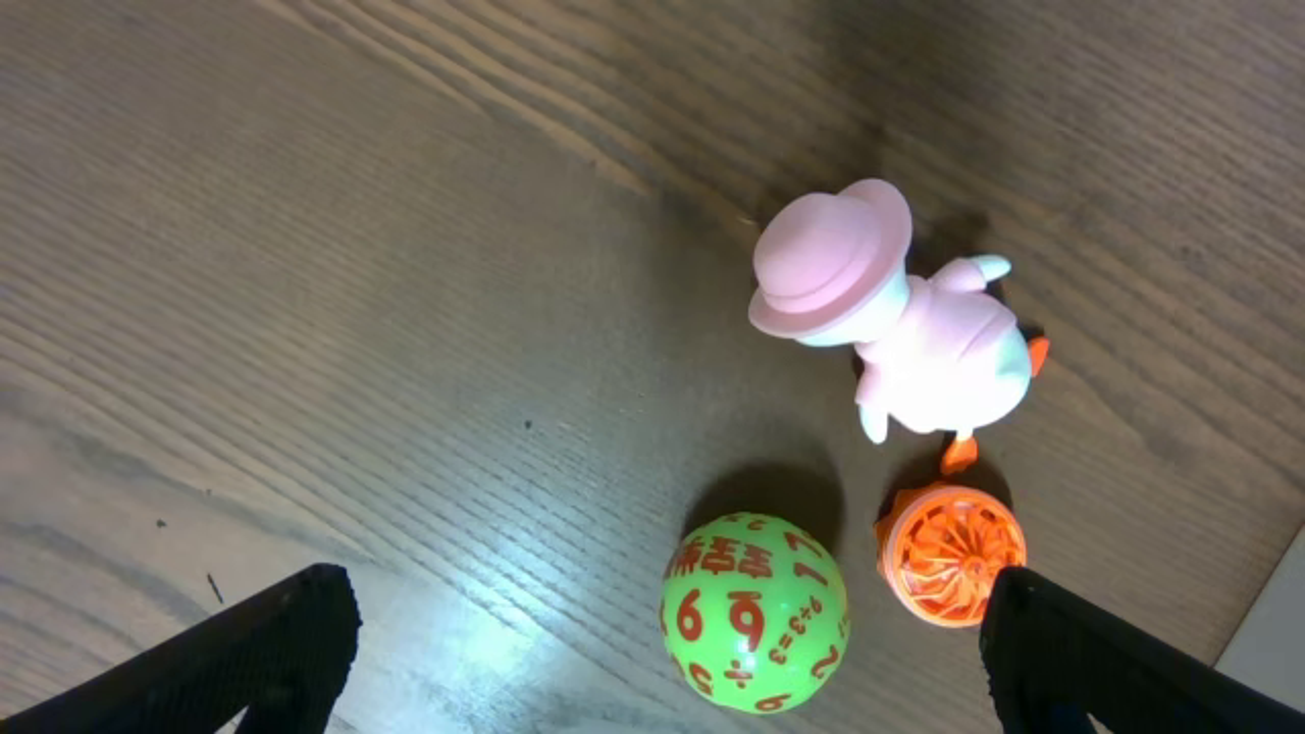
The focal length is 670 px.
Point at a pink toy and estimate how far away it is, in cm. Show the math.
Location: (953, 363)
Edge pixels: (777, 218), (1011, 409)
Apparent size = √((1011 - 777)² + (409 - 218)²) = 302 px
True size ≈ 10.3 cm
Depth = focal length × true size / apparent size = 670 × 10.3 / 302 = 22.9 cm
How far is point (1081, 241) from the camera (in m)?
0.265
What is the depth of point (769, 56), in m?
0.267
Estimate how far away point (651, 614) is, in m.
0.269
